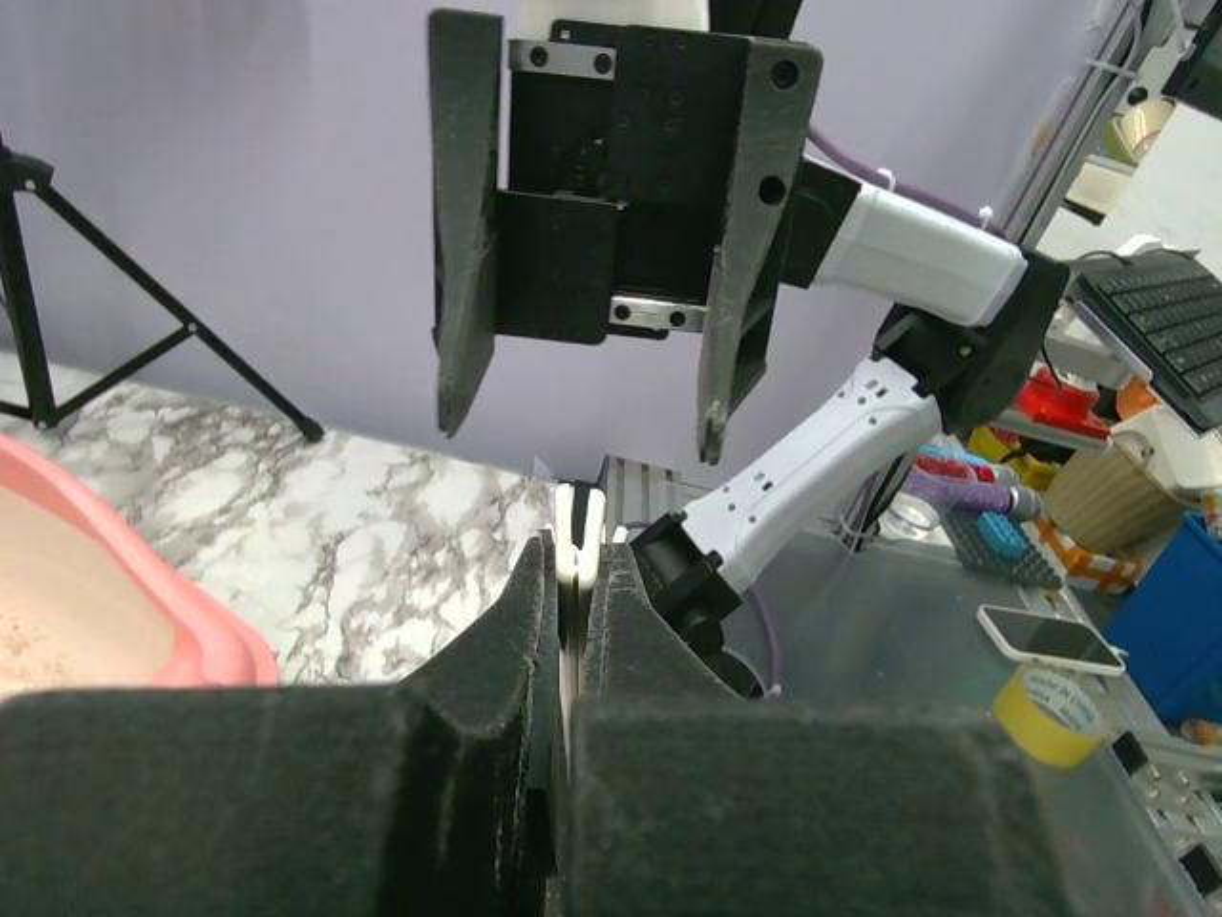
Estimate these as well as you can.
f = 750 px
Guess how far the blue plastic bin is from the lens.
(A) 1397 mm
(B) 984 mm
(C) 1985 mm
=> C
